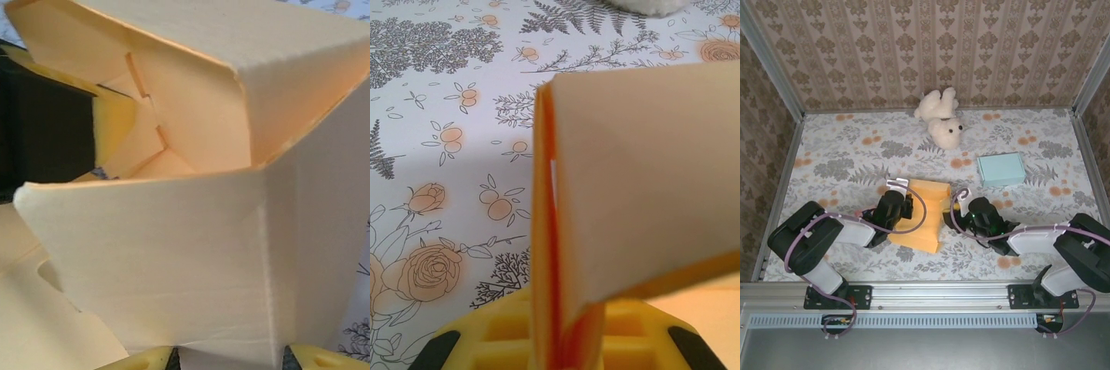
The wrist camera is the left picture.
| the paper box at x=234, y=214 distance from fingertips | 4.7 cm. |
